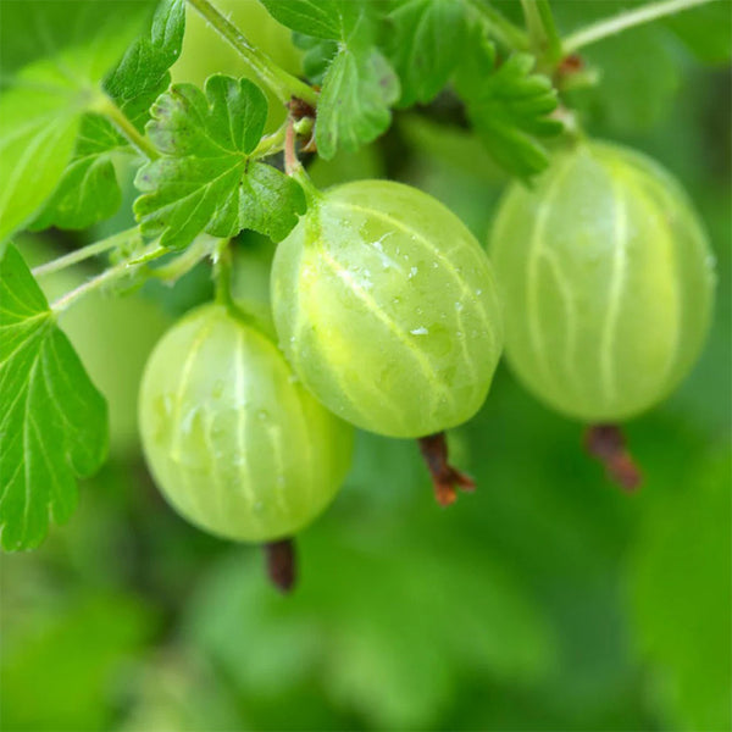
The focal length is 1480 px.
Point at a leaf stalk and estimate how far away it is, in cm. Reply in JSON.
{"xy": [86, 253], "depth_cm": 11.4}
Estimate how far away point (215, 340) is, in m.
0.117
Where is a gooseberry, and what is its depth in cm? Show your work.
Position in the image: (603, 282)
Endpoints: (595, 143), (610, 421)
Span in pixels = sqrt((610 - 595)^2 + (421 - 143)^2) = 278 px
Real span ≈ 2.5 cm
Depth = focal length * real span / span in pixels = 1480 * 2.5 / 278 = 13.3 cm
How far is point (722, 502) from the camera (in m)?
0.172
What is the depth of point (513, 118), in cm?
12.2
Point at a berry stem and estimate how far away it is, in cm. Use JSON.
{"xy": [297, 165], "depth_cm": 10.7}
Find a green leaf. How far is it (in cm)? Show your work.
Position in the image: (212, 167)
Endpoints: (193, 86), (228, 236)
Span in pixels = sqrt((228 - 193)^2 + (236 - 86)^2) = 154 px
Real span ≈ 1.1 cm
Depth = focal length * real span / span in pixels = 1480 * 1.1 / 154 = 10.6 cm
